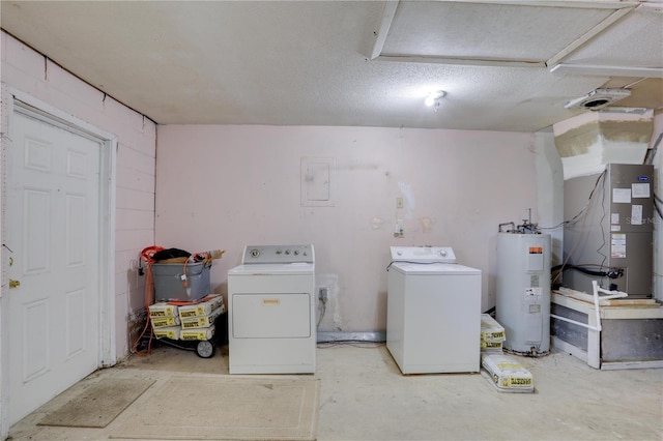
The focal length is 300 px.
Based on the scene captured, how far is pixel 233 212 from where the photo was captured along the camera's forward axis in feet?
10.7

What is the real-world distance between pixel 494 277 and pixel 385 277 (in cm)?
125

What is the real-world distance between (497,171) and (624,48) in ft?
5.57

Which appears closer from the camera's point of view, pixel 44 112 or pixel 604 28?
pixel 604 28

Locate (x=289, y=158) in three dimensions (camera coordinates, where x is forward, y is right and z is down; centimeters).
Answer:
(327, -46, -68)

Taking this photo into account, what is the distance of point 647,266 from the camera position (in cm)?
273

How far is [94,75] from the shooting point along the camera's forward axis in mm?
2180

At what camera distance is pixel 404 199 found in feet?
10.9

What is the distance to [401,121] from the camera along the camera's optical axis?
3127 mm

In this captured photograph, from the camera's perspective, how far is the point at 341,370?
2598 mm

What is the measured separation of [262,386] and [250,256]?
1190mm

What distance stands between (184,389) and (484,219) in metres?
3.31

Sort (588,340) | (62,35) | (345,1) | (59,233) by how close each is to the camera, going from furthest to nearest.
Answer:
(588,340) → (59,233) → (62,35) → (345,1)

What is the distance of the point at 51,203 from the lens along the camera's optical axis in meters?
2.10

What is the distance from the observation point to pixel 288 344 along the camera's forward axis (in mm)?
2486

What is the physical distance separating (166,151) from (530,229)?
13.0ft

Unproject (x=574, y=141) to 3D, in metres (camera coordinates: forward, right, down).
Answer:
(2.98, 2.43, -0.79)

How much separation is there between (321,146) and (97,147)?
2022 mm

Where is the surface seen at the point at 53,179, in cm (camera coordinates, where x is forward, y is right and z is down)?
(211, -196, -29)

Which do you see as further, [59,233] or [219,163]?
[219,163]

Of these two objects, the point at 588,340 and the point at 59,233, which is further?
the point at 588,340

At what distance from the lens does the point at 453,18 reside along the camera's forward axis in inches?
59.7

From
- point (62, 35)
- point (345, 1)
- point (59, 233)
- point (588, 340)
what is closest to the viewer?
point (345, 1)
